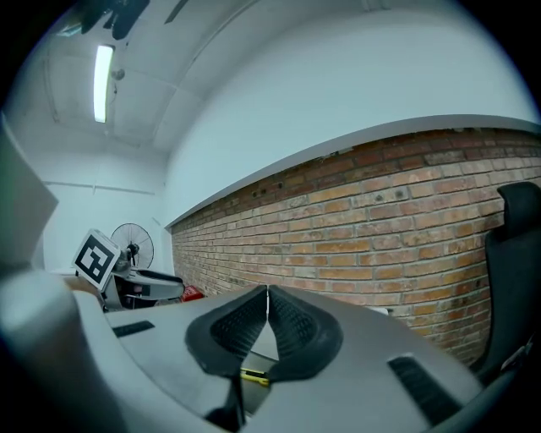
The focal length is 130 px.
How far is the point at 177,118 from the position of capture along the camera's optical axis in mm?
1479

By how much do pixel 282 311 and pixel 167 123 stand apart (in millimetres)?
2796

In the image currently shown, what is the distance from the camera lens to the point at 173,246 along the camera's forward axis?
1.885 metres

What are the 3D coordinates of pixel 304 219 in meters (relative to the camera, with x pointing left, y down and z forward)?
(-0.154, 0.011, 0.580)

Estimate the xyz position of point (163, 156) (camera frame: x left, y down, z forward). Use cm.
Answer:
(229.1, -129.9, 208.5)

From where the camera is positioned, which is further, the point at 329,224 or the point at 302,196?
the point at 302,196

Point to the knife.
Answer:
[253, 375]

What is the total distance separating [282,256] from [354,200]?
425 millimetres

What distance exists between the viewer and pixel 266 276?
0.685 meters

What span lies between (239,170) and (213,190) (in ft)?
0.939

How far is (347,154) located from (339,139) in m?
0.115

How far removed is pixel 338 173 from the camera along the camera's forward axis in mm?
495

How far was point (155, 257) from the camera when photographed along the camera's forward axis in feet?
5.672

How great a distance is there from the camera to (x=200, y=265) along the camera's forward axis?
1.181 meters

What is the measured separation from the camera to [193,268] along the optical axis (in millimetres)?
1314

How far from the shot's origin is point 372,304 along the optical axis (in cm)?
37.1

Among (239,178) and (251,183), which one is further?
(251,183)

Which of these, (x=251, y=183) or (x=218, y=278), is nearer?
(x=251, y=183)
